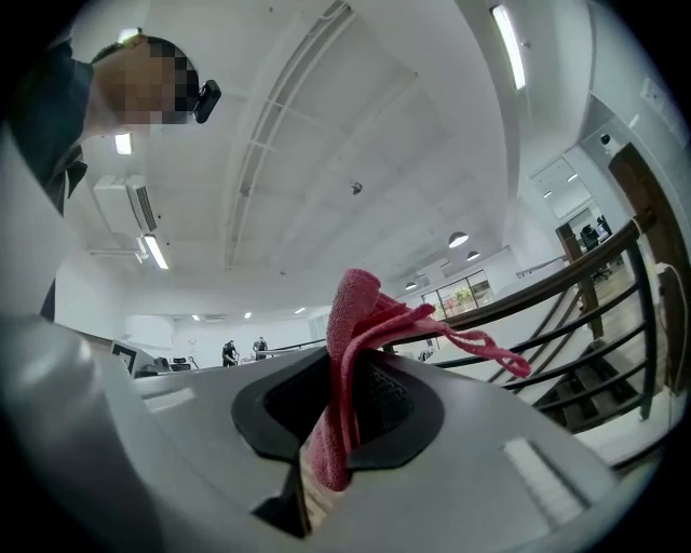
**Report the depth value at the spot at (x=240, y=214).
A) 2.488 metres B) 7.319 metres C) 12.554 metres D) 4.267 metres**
A) 2.488 metres

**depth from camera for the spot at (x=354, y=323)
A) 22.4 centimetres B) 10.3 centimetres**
B) 10.3 centimetres

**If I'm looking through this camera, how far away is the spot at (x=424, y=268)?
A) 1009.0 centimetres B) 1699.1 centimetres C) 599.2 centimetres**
C) 599.2 centimetres

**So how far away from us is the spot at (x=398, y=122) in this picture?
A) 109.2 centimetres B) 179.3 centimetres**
B) 179.3 centimetres

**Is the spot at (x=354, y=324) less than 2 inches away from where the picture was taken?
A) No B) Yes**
A) No

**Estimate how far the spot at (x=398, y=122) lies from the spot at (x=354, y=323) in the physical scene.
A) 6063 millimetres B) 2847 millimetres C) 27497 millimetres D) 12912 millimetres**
B) 2847 millimetres

